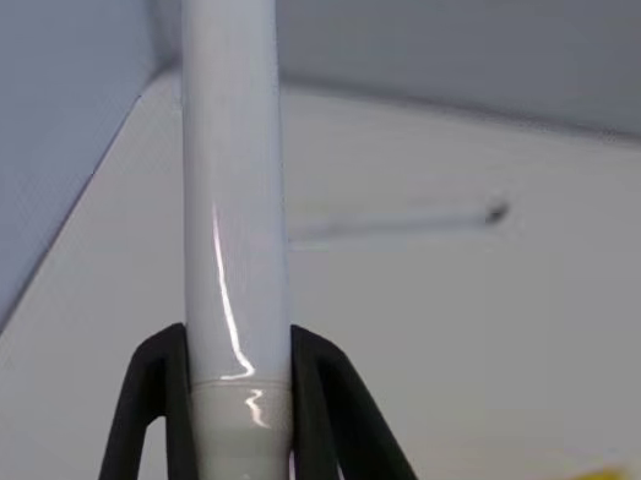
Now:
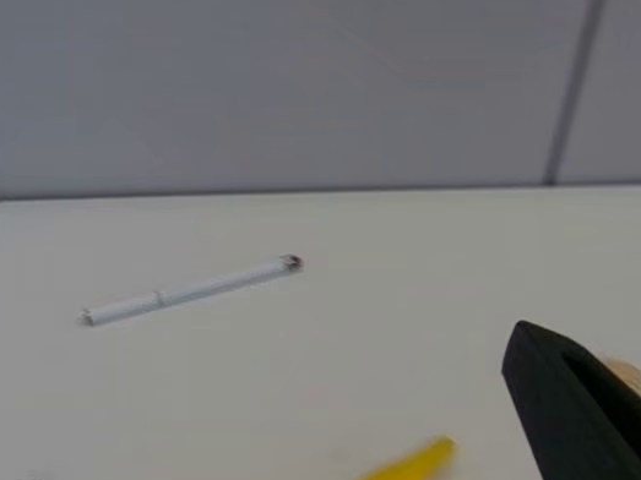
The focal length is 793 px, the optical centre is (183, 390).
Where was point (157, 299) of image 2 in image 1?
[335, 225]
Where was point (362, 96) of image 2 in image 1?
[638, 30]
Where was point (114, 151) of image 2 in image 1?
[326, 39]
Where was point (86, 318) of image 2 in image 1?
hidden
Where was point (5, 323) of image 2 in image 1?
[170, 216]
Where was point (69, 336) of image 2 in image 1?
hidden
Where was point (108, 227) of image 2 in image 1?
[300, 125]
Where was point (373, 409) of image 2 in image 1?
[542, 410]
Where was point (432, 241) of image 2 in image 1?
out of view
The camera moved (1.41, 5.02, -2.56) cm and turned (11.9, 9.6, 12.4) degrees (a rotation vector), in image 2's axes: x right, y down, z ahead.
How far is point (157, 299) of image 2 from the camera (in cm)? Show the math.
Match in image 1: (335, 225)
Lens distortion: small
With the camera's turn undone = (335, 225) rotated by (-11.9, -9.6, -12.4) degrees = (179, 379)
Parallax in y = 379 - 299 = 80 px
Pixels from centre = 379 - 390 = -11 px
Depth = (focal length × move down - pixels from centre × move ahead) / parallax = (793 × 5.02 - (-11) × (-2.56)) / 80 = (3980.86 - 28.16) / 80 = 3952.7 / 80 = 49.4 cm
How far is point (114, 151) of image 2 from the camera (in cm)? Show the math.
Match in image 1: (326, 39)
Lens distortion: small
With the camera's turn undone = (326, 39) rotated by (-11.9, -9.6, -12.4) degrees = (132, 216)
Parallax in y = 216 - 151 = 65 px
Pixels from centre = 216 - 390 = -174 px
Depth = (focal length × move down - pixels from centre × move ahead) / parallax = (793 × 5.02 - (-174) × (-2.56)) / 65 = (3980.86 - 445.44) / 65 = 3535.42 / 65 = 54.4 cm
